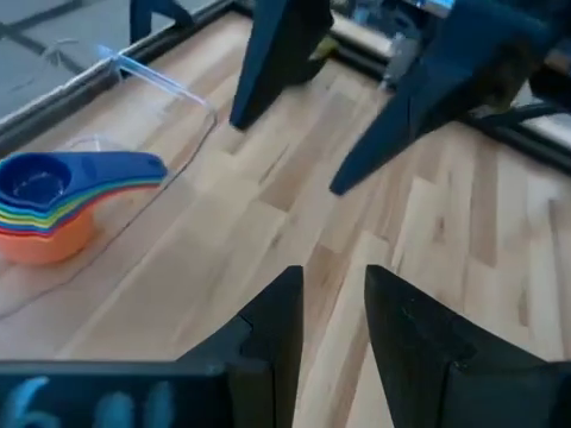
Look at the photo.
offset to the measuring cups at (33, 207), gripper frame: left by 21.2 cm, down by 3.5 cm, forward by 17.3 cm
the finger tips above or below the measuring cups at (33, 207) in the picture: below
